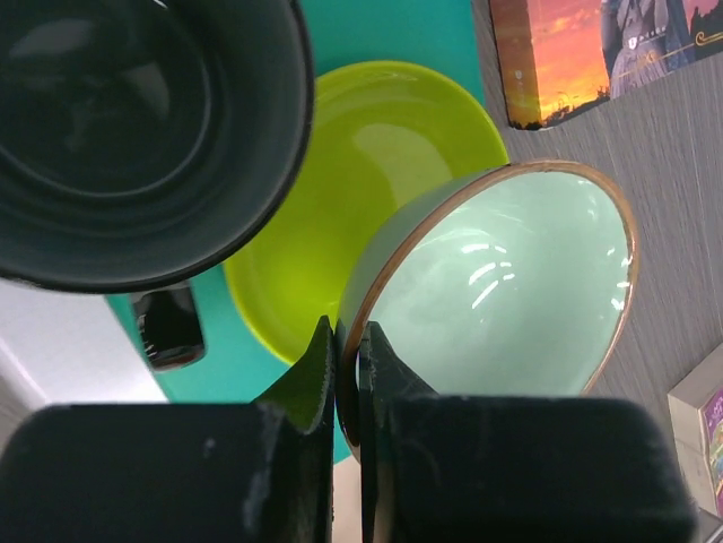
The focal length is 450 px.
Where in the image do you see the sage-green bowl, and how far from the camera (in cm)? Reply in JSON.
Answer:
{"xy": [508, 294], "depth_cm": 17.7}

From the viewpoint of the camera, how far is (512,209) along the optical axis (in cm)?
15.4

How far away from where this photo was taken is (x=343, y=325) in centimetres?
12.3

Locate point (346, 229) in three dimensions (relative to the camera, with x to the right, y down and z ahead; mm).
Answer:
(-8, -21, 206)

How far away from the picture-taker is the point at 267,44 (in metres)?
0.11

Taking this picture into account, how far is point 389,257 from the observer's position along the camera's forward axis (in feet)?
0.37

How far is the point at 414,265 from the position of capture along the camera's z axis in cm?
16.4

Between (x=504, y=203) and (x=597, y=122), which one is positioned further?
(x=597, y=122)

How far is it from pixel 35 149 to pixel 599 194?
0.609 ft

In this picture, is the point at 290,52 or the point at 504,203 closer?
the point at 290,52

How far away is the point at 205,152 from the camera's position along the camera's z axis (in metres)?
0.17

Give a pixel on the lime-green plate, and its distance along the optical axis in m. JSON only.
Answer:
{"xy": [339, 170], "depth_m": 0.195}

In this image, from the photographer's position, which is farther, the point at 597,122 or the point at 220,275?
the point at 597,122

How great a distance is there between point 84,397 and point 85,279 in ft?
0.38

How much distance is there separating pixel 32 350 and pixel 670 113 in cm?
37.9

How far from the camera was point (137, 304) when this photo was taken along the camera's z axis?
110mm

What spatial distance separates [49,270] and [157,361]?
0.04 meters

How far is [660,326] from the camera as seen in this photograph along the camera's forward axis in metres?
0.37

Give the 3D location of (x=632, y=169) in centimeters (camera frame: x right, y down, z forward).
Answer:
(18.0, -7.0, 29.3)
